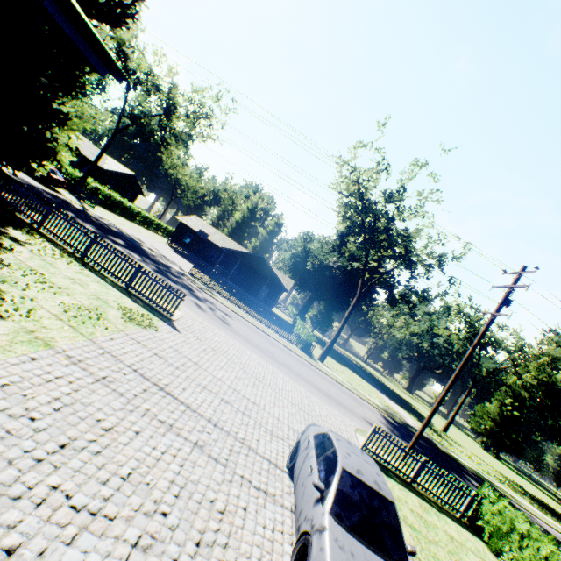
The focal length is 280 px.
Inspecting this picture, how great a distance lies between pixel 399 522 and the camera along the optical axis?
5312mm

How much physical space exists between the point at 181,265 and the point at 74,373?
92.6 feet

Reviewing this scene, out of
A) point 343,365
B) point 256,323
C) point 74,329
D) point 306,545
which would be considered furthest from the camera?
point 343,365

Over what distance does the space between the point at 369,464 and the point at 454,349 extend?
3459 inches

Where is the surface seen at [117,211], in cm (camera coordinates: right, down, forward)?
(-2426, -1021, 4162)

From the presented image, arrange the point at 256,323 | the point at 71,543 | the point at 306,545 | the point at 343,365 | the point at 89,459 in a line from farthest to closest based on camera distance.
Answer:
the point at 343,365 → the point at 256,323 → the point at 306,545 → the point at 89,459 → the point at 71,543

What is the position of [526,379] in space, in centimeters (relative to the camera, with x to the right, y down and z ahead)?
(3197, 1282, 3647)

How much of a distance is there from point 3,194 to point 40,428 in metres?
15.8

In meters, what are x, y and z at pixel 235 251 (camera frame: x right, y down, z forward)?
(-6.37, -4.14, 39.59)

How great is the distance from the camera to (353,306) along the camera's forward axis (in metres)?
30.3

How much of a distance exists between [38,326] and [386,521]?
27.4 feet

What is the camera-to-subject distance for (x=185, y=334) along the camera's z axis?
12031mm

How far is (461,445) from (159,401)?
1884 inches

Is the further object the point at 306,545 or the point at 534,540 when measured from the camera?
the point at 534,540

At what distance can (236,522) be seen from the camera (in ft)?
16.0

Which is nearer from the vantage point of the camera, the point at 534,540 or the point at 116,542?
the point at 116,542

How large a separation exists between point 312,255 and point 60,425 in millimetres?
47709

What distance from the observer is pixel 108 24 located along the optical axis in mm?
13969

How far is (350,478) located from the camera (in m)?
5.53

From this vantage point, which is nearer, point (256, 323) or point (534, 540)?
point (534, 540)

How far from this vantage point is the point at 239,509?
17.0 feet

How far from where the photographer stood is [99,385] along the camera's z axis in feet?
19.5

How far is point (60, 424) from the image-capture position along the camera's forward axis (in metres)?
4.54
